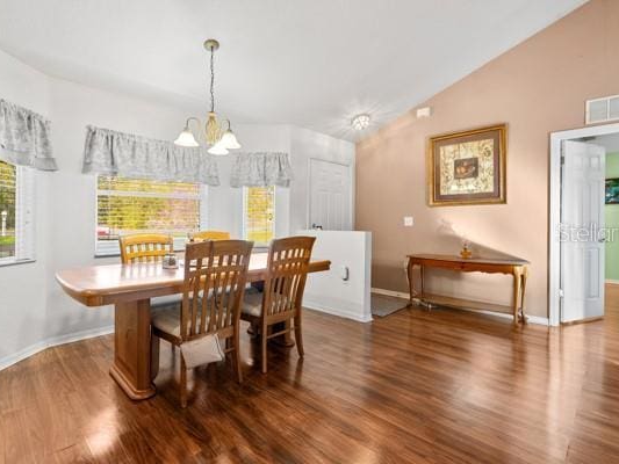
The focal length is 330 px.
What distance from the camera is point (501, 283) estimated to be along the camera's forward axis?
12.8 ft

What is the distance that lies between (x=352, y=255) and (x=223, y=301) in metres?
2.01

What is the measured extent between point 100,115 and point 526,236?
4.73 meters

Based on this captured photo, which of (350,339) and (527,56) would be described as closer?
(350,339)

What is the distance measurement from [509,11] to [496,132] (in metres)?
1.26

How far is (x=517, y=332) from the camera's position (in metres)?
3.31

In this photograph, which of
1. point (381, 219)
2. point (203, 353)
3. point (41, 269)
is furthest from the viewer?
point (381, 219)

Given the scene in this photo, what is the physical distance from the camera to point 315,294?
4281mm

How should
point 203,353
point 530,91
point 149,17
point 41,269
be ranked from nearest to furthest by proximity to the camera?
point 203,353, point 149,17, point 41,269, point 530,91

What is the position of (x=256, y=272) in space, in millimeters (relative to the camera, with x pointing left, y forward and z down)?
(383, 2367, 289)

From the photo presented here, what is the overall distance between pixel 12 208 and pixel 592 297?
582cm

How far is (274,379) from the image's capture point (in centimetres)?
231

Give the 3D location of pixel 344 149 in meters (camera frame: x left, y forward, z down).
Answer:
(-0.56, 5.20, -1.33)

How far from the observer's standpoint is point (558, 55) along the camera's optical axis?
3.49 m

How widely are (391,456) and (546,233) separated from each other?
3.21 m

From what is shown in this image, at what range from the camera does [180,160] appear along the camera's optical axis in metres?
3.77

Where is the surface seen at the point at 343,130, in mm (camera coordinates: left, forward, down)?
(-511, 4878, -1525)

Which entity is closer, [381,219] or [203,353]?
[203,353]

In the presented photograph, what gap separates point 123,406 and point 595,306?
15.4 ft

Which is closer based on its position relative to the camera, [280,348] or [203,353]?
[203,353]

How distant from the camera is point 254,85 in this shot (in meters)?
3.52

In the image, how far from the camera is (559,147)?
137 inches

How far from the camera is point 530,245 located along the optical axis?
3690 millimetres
